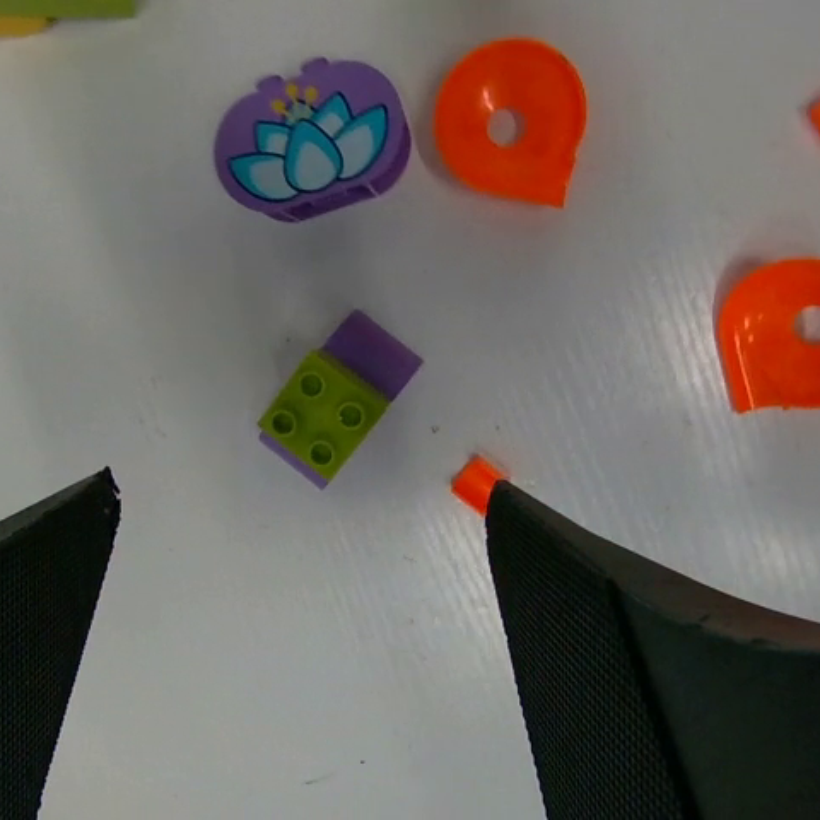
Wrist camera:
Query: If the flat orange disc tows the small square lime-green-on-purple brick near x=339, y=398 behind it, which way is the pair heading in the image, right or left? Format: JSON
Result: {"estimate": "right"}
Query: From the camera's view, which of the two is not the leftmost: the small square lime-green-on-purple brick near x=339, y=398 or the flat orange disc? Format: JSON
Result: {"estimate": "the flat orange disc"}
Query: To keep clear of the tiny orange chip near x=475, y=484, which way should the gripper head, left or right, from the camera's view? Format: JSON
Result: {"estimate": "left"}
